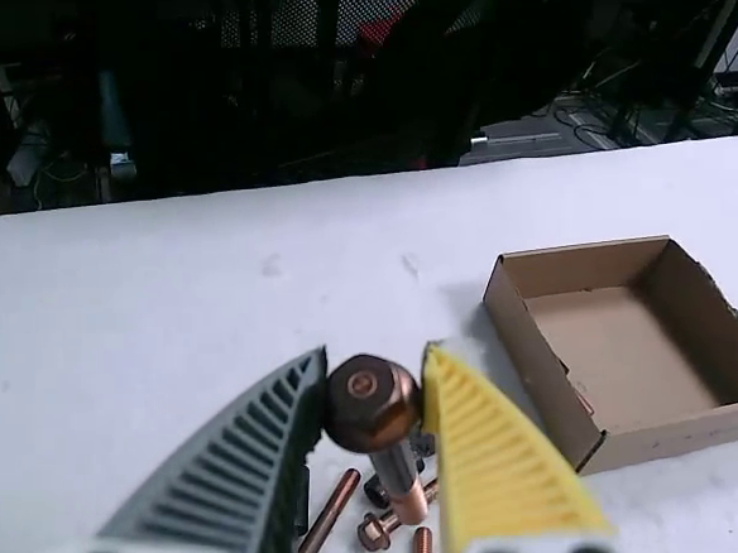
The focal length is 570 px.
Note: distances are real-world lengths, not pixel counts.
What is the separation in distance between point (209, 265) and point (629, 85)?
8.781 feet

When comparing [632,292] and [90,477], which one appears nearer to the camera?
[90,477]

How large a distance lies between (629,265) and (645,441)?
16.3 cm

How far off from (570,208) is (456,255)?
0.144 meters

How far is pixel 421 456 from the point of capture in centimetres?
34.0

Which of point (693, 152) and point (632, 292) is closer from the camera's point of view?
point (632, 292)

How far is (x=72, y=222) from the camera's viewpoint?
45.4 cm

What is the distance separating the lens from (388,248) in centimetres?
46.7

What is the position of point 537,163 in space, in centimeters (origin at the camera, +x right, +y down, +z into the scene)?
(17.5, -11.7, 58.7)

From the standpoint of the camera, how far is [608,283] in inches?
17.89

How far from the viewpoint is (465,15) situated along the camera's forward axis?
24.29 inches

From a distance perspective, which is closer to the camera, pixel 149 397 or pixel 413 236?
pixel 149 397

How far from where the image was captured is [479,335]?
0.413m

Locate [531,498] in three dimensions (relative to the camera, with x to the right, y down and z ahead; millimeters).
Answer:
(23, 31, 81)

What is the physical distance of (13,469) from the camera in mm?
314

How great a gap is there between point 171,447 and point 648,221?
457 millimetres

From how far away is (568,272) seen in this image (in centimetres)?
43.1
